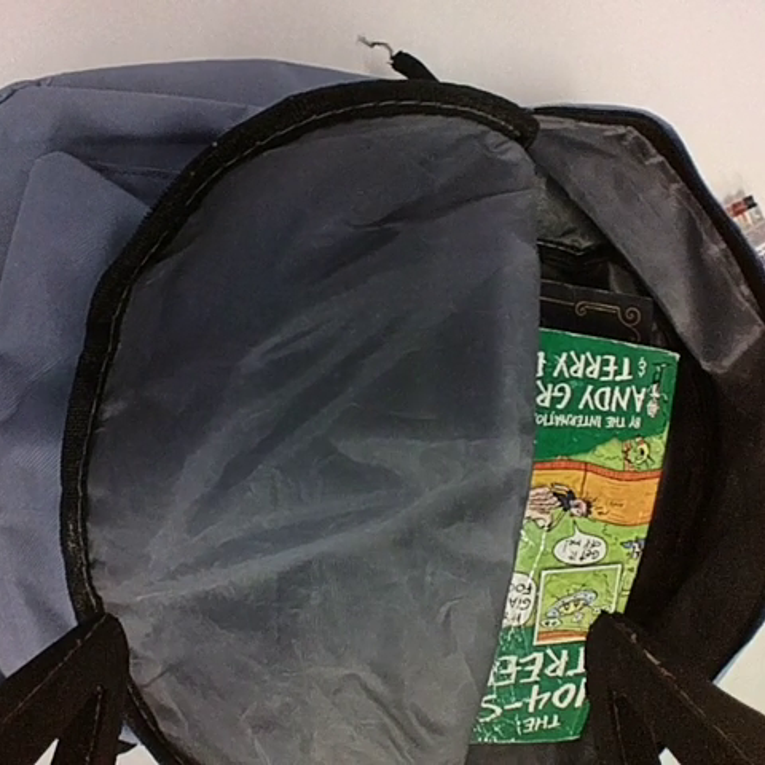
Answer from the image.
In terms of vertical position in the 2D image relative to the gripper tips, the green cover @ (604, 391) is further up.
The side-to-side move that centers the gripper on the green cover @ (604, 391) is 3.9in right.
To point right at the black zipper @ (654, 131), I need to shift 4.9in right and 3.8in up.
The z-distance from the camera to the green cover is 8.2in.
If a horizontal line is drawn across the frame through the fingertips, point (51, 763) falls below it.
